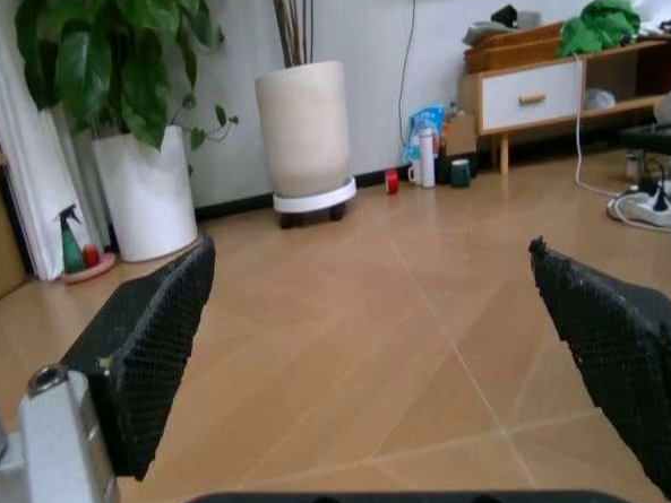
Guess how far the surface at (372,188) is from the lens.
Options: 18.2 feet | 11.2 feet | 4.2 feet | 6.9 feet
6.9 feet
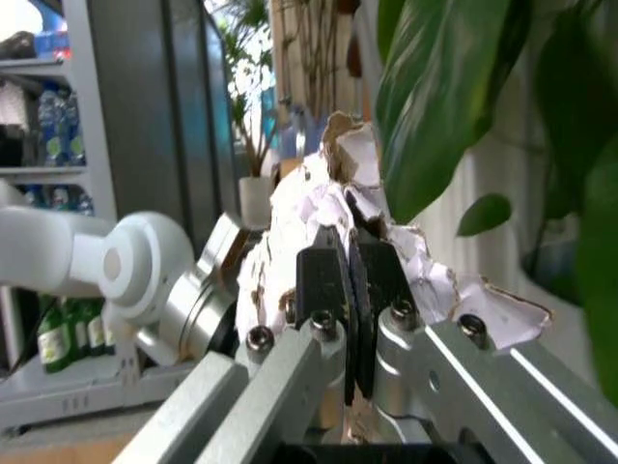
Guess how far the surface at (605,308) is from the lens.
Options: 1.4 feet | 0.7 feet | 2.9 feet
0.7 feet
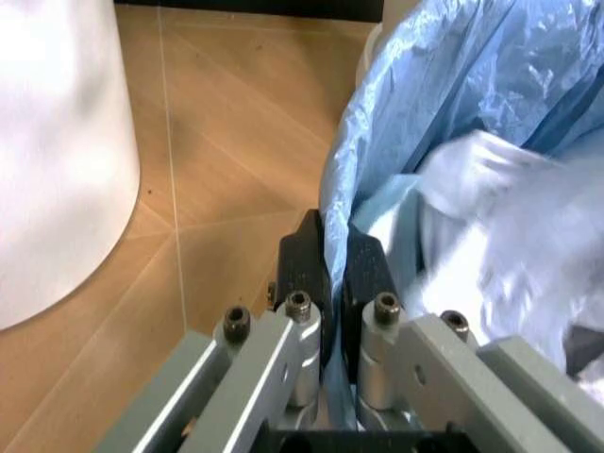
Guess how far the surface at (155,312) is from the lens.
Options: 1.4 feet | 0.1 feet | 0.3 feet | 0.7 feet
1.4 feet
